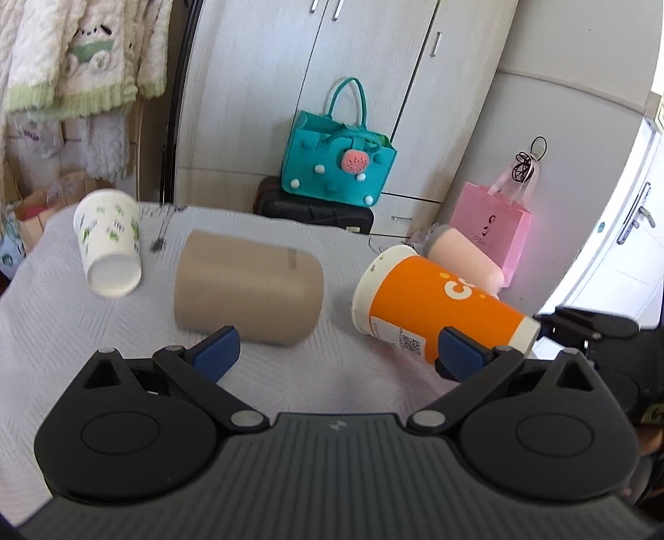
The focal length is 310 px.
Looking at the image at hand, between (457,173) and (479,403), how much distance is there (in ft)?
4.281

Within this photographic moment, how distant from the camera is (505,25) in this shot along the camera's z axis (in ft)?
2.680

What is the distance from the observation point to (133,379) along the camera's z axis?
2.59 inches

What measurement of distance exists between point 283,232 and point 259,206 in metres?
0.512

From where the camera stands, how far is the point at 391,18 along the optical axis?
2.463ft

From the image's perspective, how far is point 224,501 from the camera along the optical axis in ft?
0.117

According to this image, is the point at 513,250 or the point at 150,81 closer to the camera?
the point at 150,81

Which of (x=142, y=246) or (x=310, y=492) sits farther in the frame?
(x=142, y=246)

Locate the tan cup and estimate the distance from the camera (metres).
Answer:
(249, 287), 0.202 metres

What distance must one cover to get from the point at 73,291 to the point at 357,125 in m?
0.931

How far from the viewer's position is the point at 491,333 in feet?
0.609

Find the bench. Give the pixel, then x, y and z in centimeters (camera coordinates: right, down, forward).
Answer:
(83, 332), at (-20.1, 6.0, 17.9)

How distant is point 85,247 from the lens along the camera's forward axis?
0.194 m

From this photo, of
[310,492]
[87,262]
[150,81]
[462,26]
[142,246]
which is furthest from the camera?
[462,26]

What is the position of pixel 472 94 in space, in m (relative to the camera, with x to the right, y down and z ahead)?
(0.526, -0.628, 0.990)

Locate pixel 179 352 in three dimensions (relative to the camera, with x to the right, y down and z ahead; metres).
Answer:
(-0.053, 0.032, 0.092)

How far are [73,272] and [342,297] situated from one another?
0.278 m

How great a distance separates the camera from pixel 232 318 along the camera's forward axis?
8.09 inches

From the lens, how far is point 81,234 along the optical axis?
200 millimetres
